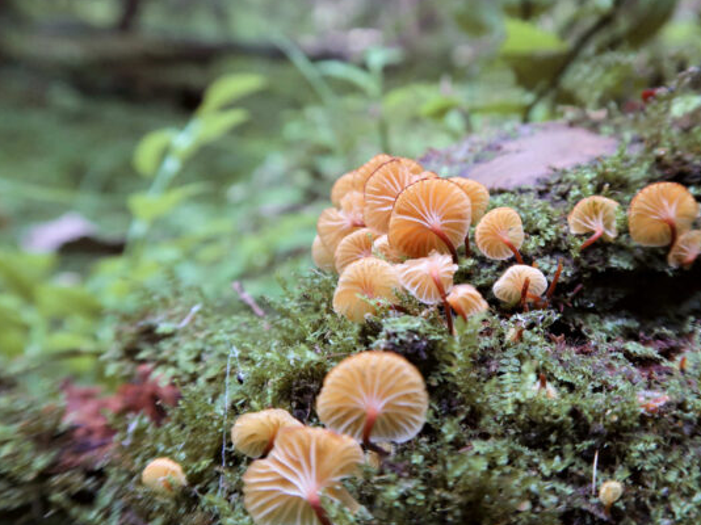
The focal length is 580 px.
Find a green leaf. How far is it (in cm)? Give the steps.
Pixel: (159, 201)
Endpoints: (130, 211), (202, 188)
Size in pixels = √((202 - 130)² + (211 - 188)²) = 76 px
True size ≈ 2.2 cm
Distance = focal length · true size / size in pixels = 580 · 2.2 / 76 = 16.8 cm
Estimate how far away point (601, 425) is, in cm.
7.5
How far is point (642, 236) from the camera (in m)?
0.089
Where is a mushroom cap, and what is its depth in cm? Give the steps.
Pixel: (374, 397)
Endpoints: (319, 393), (427, 400)
Size in pixels = √((427 - 319)² + (400 - 393)²) = 108 px
True size ≈ 1.2 cm
Distance = focal length · true size / size in pixels = 580 · 1.2 / 108 = 6.4 cm
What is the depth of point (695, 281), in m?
0.093
